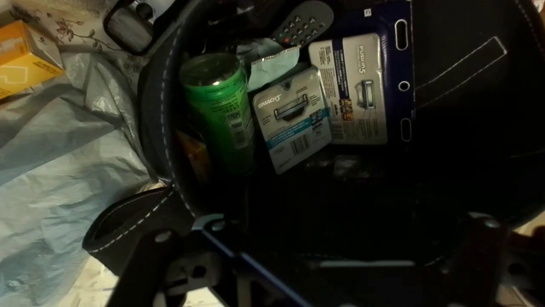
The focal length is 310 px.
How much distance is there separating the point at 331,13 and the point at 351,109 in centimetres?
11.7

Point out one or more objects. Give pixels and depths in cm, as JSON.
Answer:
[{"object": "grey remote", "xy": [304, 23], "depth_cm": 35.5}, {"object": "green canister", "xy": [221, 119], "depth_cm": 33.8}]

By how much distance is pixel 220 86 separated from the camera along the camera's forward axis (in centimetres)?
31.1

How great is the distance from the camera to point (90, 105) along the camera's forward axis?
386mm

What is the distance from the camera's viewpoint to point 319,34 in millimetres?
367

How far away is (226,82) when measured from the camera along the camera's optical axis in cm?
31.1

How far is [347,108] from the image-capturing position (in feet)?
1.31

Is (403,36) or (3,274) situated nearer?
(3,274)

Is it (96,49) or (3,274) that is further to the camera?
(96,49)

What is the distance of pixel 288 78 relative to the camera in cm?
38.9

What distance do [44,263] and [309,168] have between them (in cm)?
31.5

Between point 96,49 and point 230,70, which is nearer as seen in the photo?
point 230,70

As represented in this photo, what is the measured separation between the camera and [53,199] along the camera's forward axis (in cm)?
30.5

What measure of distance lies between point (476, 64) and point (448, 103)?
5.2 cm

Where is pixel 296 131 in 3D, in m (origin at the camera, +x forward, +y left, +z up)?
(0.404, -0.028, 0.030)

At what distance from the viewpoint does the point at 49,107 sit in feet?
1.18

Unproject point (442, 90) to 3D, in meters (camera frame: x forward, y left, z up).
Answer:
(0.374, -0.201, 0.078)

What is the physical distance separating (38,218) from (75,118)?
126mm
